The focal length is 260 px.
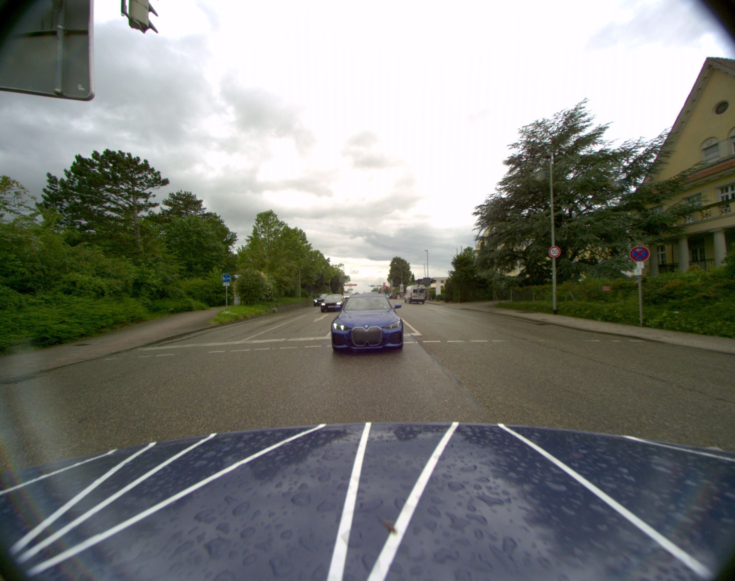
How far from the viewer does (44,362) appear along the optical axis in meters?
7.09

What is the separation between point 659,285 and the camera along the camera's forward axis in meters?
10.2

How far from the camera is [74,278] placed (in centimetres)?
1128

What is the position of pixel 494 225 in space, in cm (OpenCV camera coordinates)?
(1110, -603, 2283)

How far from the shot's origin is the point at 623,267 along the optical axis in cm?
1448

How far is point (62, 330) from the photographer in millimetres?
9239

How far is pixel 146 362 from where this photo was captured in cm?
714

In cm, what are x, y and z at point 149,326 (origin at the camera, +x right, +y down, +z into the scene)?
(-1265, 192, 1488)

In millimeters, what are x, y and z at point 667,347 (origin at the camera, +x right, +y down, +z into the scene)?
(8694, 1563, 7525)

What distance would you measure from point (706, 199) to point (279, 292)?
111 ft

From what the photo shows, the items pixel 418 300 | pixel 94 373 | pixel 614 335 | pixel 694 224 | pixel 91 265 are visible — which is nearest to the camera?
pixel 94 373

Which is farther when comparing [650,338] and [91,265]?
[91,265]

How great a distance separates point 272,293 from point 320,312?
19.0 ft

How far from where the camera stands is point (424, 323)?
41.5ft

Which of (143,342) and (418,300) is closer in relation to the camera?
(143,342)

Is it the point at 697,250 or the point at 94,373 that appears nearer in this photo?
the point at 94,373

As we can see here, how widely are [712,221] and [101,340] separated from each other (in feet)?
111

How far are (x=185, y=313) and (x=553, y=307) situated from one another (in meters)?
28.4

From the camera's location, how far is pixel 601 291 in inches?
500

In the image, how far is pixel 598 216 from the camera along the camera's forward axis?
16.0 m

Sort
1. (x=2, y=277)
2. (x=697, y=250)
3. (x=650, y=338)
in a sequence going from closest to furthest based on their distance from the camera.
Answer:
(x=650, y=338) → (x=2, y=277) → (x=697, y=250)

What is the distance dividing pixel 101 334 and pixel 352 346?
13836 mm

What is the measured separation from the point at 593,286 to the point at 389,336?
41.3 feet
